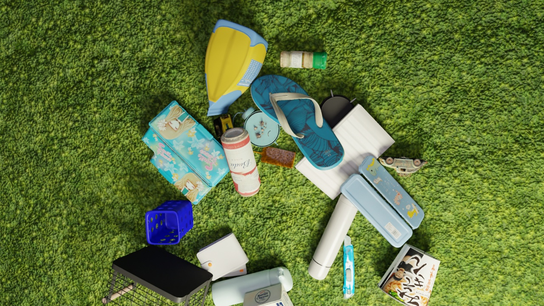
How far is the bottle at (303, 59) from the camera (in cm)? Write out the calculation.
Edges: (280, 59), (326, 60)
Actual size across the line of sight: about 11.2 cm
Size in the image = sqrt((326 - 280)^2 + (60 - 59)^2) = 46 px
Focal length: about 390 px
Distance from the camera = focal length * actual size / size in the image = 390 * 11.2 / 46 = 95.0 cm
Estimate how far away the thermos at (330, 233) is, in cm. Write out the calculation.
Edges: (349, 200), (314, 278)
Actual size across the line of sight: about 21.5 cm
Size in the image = sqrt((349 - 314)^2 + (278 - 200)^2) = 85 px
Distance from the camera = focal length * actual size / size in the image = 390 * 21.5 / 85 = 98.6 cm
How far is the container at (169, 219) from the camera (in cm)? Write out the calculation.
Edges: (145, 222), (193, 222)
Actual size across the line of sight: about 12.2 cm
Size in the image = 193 - 145 = 48 px
Distance from the camera = focal length * actual size / size in the image = 390 * 12.2 / 48 = 99.1 cm
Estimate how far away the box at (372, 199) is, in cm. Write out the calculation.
Edges: (352, 174), (411, 235)
Actual size across the line of sight: about 20.3 cm
Size in the image = sqrt((411 - 352)^2 + (235 - 174)^2) = 85 px
Distance from the camera = focal length * actual size / size in the image = 390 * 20.3 / 85 = 93.1 cm
